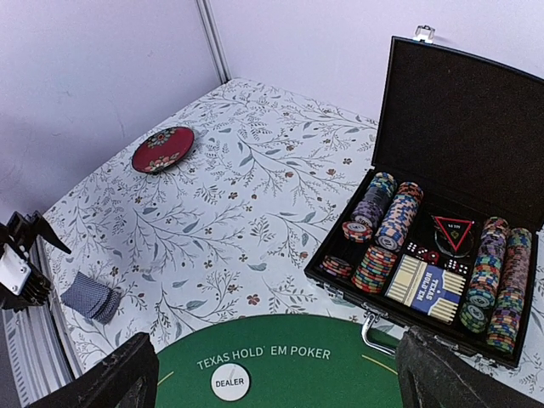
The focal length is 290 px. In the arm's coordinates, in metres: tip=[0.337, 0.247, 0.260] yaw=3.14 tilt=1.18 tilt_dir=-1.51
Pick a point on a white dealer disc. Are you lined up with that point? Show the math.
White dealer disc: pixel (231, 377)
Going straight down, the gripper lands at: (315, 394)
Gap right in the image ~ -0.096 m
Gap up in the image ~ 0.023 m
Image right, in the arm's axes = (cos(yaw), sin(yaw)) = (cos(3.14), sin(3.14)) = (-1.000, 0.002)
Image up, in the arm's axes = (-sin(yaw), cos(yaw)) = (-0.002, -1.000)
Move = gap right * image right + gap up * image up = -0.096 * (-1.000, 0.002) + 0.023 * (-0.002, -1.000) = (0.096, -0.023) m
Goal = tip + move = (0.337, 0.247) + (0.096, -0.023) = (0.433, 0.224) m
Length of the move = sqrt(0.096**2 + (-0.023)**2) = 0.099 m
Lined up (within 0.02 m)? 0.099 >= 0.02, so no
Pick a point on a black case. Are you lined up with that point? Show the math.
Black case: pixel (461, 127)
Going straight down, the gripper lands at: (315, 394)
Gap right in the image ~ 0.243 m
Gap up in the image ~ 0.268 m
Image right, in the arm's axes = (cos(yaw), sin(yaw)) = (cos(3.14), sin(3.14)) = (-1.000, 0.002)
Image up, in the arm's axes = (-sin(yaw), cos(yaw)) = (-0.002, -1.000)
Move = gap right * image right + gap up * image up = 0.243 * (-1.000, 0.002) + 0.268 * (-0.002, -1.000) = (-0.244, -0.268) m
Goal = tip + move = (0.337, 0.247) + (-0.244, -0.268) = (0.093, -0.021) m
Length of the move = sqrt((-0.244)**2 + (-0.268)**2) = 0.362 m
Lined up (within 0.02 m)? 0.362 >= 0.02, so no
